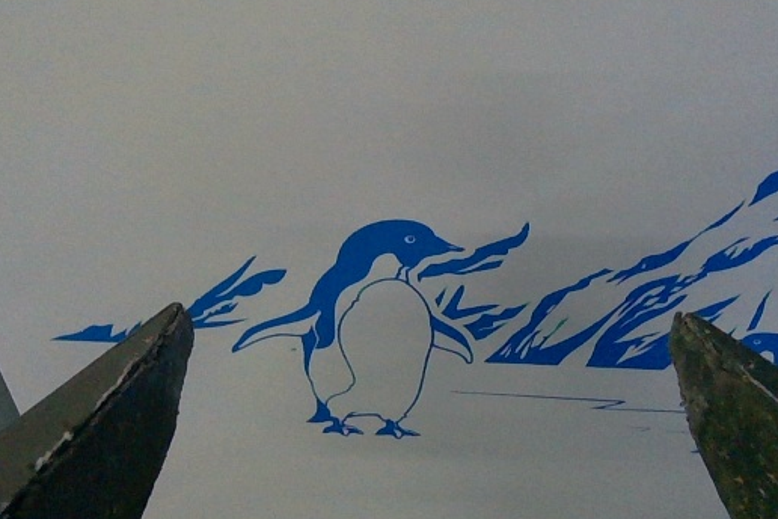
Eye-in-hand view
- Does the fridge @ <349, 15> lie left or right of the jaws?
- Left
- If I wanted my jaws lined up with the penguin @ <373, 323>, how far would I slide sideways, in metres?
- 0.010 m to the left
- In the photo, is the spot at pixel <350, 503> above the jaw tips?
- No
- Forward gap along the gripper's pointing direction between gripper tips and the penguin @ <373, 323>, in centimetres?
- 12.2 cm
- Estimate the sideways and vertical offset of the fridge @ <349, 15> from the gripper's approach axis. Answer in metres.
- 0.018 m to the left; 0.024 m up
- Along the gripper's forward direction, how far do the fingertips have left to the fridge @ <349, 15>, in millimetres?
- 123 mm
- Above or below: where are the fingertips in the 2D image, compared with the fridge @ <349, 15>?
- Below
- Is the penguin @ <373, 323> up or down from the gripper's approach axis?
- Down
